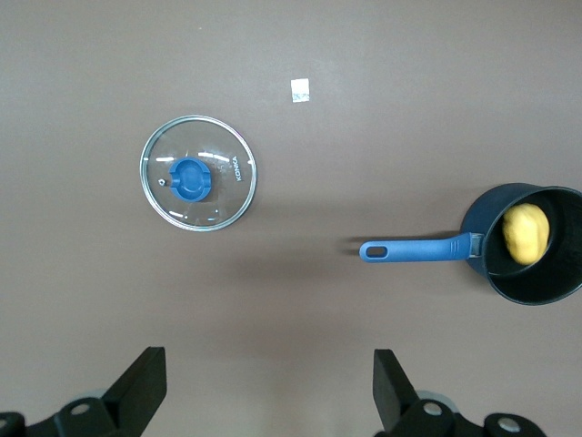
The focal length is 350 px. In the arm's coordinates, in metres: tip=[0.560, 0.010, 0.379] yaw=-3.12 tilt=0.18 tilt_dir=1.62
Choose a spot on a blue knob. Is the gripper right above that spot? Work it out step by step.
Blue knob: pixel (191, 186)
Where the gripper would land: (285, 196)
Error right in the picture ≈ -0.128 m
Error up in the picture ≈ 0.027 m
Picture right, in the arm's axes = (cos(yaw), sin(yaw)) = (cos(-3.12), sin(-3.12)) = (-1.000, -0.022)
Picture up, in the arm's axes = (-sin(yaw), cos(yaw)) = (0.022, -1.000)
Move = error right * picture right + error up * picture up = -0.128 * (-1.000, -0.022) + 0.027 * (0.022, -1.000) = (0.129, -0.024) m
Goal = tip + move = (0.560, 0.010) + (0.129, -0.024) = (0.689, -0.014) m
Distance to move = sqrt(0.129^2 + (-0.024)^2) = 0.131 m
Lined up (within 0.02 m)? 0.131 >= 0.02, so no
